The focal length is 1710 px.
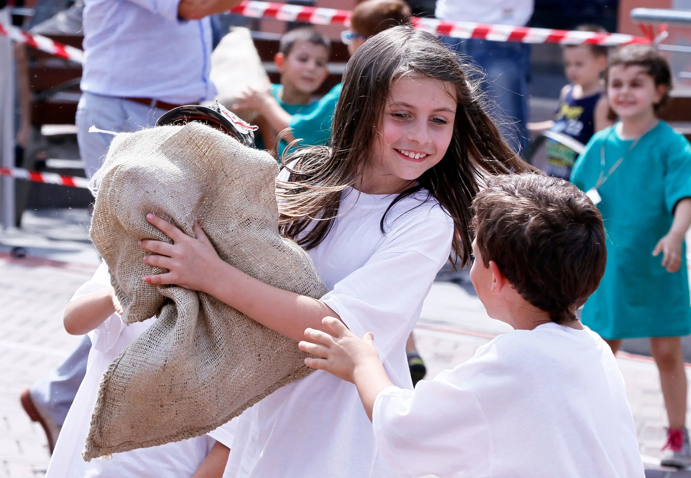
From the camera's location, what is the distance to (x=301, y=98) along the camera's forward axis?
10.7m

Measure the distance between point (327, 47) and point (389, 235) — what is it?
7.65 meters

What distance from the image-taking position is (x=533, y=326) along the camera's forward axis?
349 cm

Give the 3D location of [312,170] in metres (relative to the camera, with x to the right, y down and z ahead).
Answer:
(-0.09, -0.18, 4.59)

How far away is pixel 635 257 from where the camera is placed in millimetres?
8305

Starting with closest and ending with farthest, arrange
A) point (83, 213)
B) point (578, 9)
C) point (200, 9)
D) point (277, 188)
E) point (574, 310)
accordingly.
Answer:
point (574, 310) < point (277, 188) < point (200, 9) < point (83, 213) < point (578, 9)

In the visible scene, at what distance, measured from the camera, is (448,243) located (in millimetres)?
4035

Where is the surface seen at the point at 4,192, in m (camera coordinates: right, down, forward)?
(-2.83, -0.39, 14.19)

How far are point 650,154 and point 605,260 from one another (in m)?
4.98

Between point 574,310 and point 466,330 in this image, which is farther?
point 466,330

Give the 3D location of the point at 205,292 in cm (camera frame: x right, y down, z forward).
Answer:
(-29, 11, 359)

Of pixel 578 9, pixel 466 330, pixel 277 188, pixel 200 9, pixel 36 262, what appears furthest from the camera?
pixel 578 9

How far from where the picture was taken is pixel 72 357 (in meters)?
6.29

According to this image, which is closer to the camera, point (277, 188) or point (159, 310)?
point (159, 310)

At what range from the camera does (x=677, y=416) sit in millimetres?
7668

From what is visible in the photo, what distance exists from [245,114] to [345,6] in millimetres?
18292

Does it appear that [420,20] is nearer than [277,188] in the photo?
No

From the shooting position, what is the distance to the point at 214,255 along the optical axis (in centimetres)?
361

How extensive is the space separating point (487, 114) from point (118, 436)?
5.77ft

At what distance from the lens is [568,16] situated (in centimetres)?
3506

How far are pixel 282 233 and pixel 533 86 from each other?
2600 centimetres

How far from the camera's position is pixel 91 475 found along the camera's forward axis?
15.2ft

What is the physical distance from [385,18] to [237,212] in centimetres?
584
